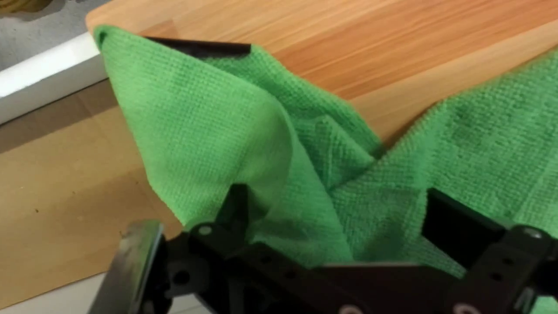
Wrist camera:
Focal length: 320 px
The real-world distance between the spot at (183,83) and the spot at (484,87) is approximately fourteen centimetres.
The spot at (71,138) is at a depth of twenty-five centimetres.
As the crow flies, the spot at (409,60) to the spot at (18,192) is thirty-one centimetres.
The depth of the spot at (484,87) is fifteen centimetres.
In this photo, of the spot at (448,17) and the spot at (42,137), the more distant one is the spot at (42,137).
